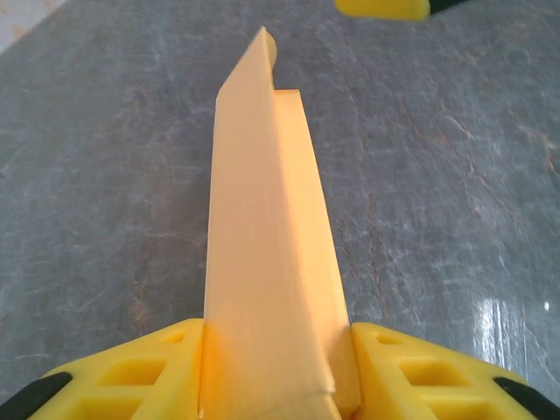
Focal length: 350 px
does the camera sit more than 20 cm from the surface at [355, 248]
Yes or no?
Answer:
yes
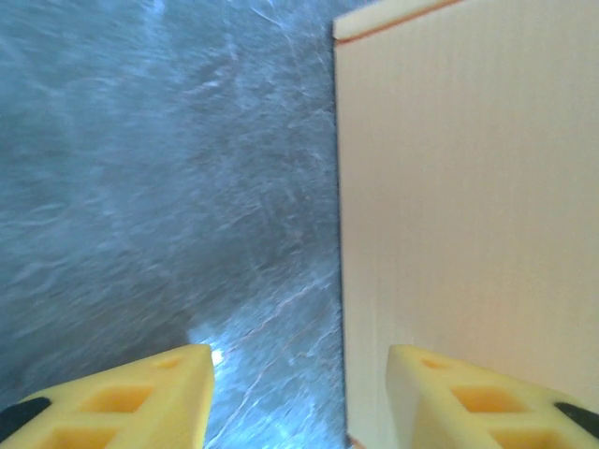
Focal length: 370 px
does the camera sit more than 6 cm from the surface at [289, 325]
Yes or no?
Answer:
yes
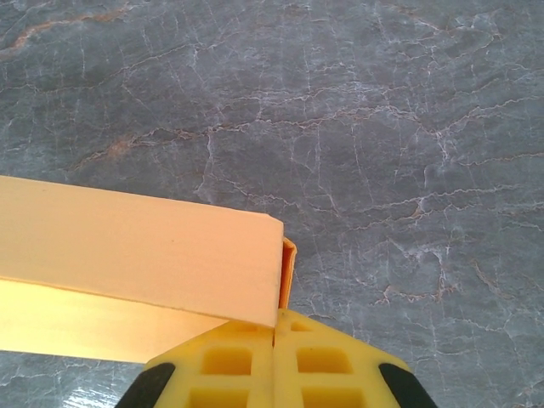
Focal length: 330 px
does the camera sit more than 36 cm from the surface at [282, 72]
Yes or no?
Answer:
no
